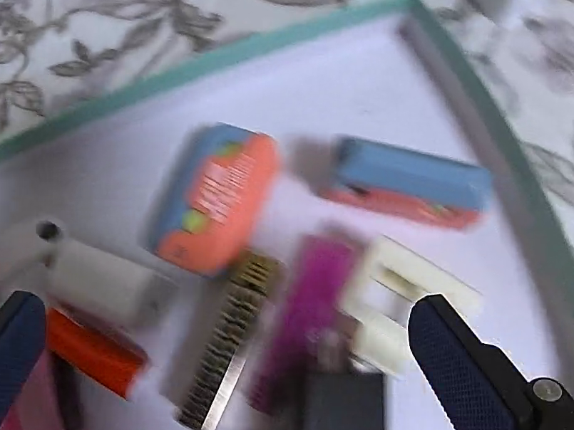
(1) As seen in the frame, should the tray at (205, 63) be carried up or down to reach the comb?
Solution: down
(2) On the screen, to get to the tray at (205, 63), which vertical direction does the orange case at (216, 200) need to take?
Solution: up
